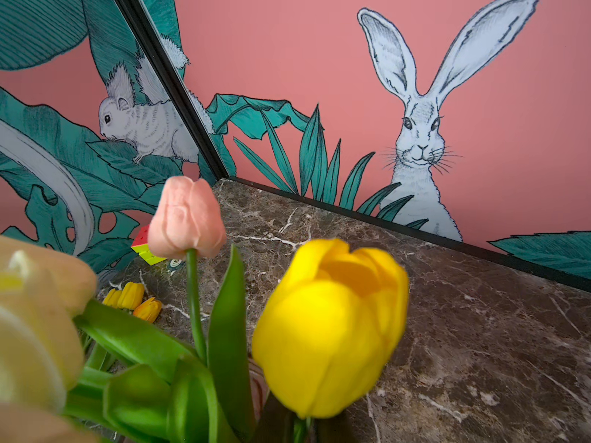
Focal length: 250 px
Q: Please determine how far apart the surface at (288,59) and the surface at (424,278) are.
A: Measured point to point, the surface at (288,59) and the surface at (424,278) are 0.371 meters apart.
Q: Which is closer to the camera if you compare the surface at (288,59) and the surface at (305,176)?
A: Comparing the surface at (288,59) with the surface at (305,176), the nearer to the camera is the surface at (288,59).
Q: In terms of distance to the camera, which is greater: the surface at (295,39) or the surface at (277,354)?
A: Comparing how far the surface at (295,39) and the surface at (277,354) are from the camera, the farther is the surface at (295,39).
